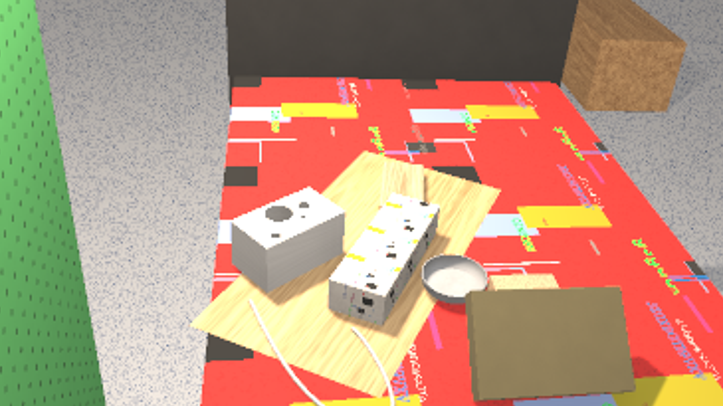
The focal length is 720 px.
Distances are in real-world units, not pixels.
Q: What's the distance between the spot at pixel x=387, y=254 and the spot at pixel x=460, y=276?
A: 10 centimeters
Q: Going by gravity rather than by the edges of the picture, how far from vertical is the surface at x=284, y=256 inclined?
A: 0 degrees
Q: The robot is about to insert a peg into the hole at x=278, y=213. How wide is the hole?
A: 3 centimeters
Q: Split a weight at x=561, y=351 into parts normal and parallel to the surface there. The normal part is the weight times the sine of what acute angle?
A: 51 degrees
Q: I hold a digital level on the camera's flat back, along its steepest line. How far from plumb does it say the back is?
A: 34 degrees
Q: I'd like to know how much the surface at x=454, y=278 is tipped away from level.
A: 2 degrees
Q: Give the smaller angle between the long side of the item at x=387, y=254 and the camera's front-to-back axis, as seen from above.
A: 21 degrees
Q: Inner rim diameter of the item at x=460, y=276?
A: 8 centimeters
